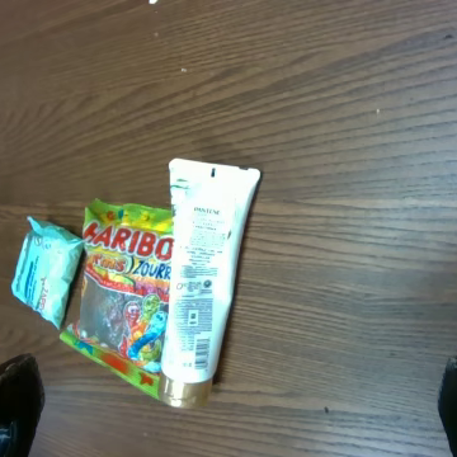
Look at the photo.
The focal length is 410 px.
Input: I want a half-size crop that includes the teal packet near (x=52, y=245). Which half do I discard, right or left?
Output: right
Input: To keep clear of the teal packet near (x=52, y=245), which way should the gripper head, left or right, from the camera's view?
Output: right
